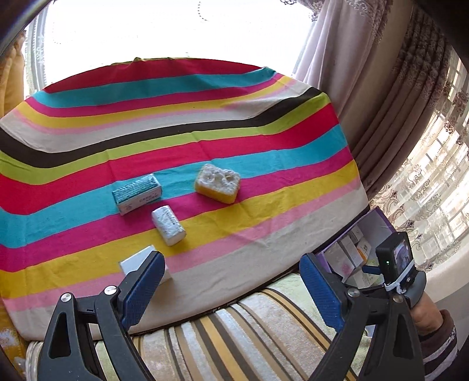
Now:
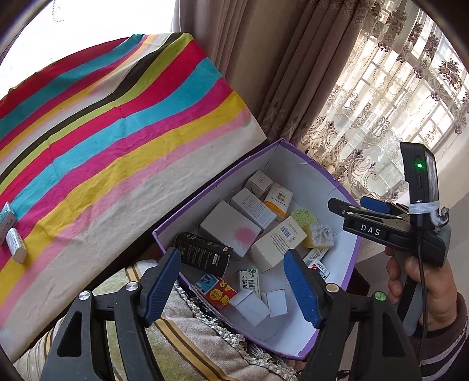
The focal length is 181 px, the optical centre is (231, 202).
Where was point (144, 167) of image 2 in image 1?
[307, 202]
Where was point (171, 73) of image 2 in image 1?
[310, 125]
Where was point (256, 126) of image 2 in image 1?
[363, 191]
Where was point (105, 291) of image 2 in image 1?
[296, 288]
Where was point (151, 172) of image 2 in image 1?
[312, 208]
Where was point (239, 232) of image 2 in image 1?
[343, 266]
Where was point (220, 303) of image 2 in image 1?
hidden
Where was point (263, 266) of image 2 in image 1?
hidden
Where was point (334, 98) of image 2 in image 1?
[402, 170]
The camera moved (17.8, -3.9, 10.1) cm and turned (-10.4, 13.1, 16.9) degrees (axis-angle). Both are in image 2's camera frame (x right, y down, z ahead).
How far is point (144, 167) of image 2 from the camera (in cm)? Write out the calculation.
In image 1: (307, 202)
Lens distortion: too large to triangulate
Depth ~ 23.6 cm
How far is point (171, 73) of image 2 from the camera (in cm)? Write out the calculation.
In image 1: (310, 125)
Lens distortion: too large to triangulate
Depth ~ 32.3 cm
